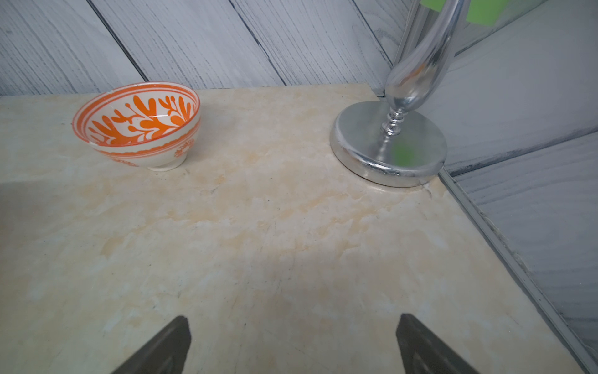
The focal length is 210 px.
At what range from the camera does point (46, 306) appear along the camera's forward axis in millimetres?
149

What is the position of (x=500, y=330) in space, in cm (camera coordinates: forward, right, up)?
(16.6, 16.0, -10.6)

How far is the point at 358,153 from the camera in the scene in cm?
25.6

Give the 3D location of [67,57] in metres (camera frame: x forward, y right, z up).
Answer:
(0.323, -0.356, 0.185)

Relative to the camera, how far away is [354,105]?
1.049 feet

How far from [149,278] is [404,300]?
0.689 ft

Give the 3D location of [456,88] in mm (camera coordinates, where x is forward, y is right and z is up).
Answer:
(321, 233, 135)

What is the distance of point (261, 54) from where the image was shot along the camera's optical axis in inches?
13.82

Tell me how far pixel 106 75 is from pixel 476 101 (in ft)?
1.83

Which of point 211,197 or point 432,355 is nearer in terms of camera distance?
point 432,355

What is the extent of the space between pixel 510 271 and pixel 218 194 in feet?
0.97

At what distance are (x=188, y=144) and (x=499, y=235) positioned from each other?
33.6cm

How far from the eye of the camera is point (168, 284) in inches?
6.50

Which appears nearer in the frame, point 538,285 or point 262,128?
point 538,285

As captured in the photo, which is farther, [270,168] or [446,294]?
[270,168]

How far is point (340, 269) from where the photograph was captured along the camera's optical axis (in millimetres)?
185

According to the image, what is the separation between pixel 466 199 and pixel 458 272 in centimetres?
9.9

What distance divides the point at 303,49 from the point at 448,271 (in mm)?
349

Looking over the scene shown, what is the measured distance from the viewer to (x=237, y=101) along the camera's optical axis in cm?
34.2

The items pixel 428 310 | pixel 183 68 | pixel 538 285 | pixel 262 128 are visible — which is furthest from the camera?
pixel 183 68

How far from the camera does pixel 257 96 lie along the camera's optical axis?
1.168 ft

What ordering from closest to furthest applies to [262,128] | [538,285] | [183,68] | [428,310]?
[428,310] < [538,285] < [262,128] < [183,68]

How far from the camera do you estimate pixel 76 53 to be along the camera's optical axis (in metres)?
0.32
